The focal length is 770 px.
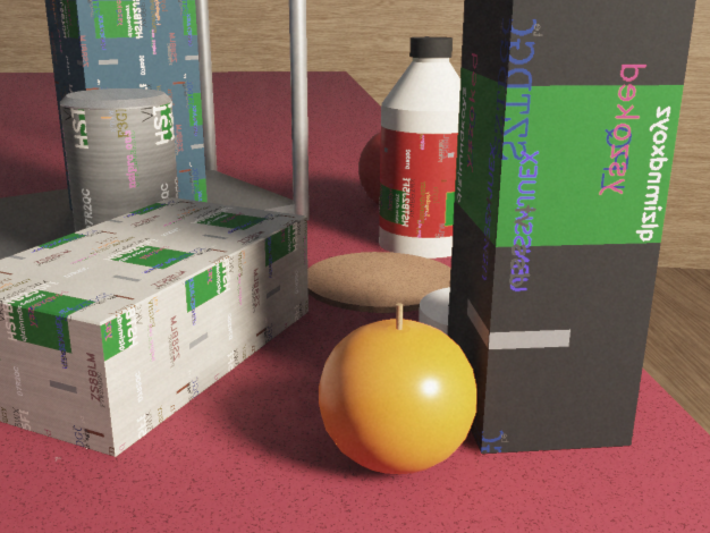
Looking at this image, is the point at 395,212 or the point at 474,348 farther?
the point at 395,212

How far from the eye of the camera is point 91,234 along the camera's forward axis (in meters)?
0.410

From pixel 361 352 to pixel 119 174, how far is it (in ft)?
0.775

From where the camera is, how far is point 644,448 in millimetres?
330

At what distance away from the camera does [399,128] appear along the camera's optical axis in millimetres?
540

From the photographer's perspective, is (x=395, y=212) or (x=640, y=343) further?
(x=395, y=212)

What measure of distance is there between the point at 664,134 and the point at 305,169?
1.266 feet

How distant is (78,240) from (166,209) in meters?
0.069

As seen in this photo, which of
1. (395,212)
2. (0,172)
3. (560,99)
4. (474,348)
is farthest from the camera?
(0,172)

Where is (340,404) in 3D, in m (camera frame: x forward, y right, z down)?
(0.291, -0.005, 0.052)

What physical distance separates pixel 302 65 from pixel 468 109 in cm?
30.8

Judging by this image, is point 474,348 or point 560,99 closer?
point 560,99

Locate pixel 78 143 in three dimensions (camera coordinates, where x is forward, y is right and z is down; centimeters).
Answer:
(45.9, -16.3, -7.3)

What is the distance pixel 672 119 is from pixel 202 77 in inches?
21.24

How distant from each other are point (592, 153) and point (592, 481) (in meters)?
0.129

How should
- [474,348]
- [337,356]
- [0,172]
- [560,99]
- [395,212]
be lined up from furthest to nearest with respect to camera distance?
[0,172]
[395,212]
[474,348]
[337,356]
[560,99]

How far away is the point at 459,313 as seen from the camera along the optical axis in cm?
35.6

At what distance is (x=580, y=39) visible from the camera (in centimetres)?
27.1

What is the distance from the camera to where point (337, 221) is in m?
0.651

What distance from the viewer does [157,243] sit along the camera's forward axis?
396 mm

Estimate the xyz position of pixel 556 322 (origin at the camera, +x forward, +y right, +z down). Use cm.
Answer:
(30.7, 8.0, 2.2)

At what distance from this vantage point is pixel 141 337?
1.066 feet

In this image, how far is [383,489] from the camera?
0.992ft
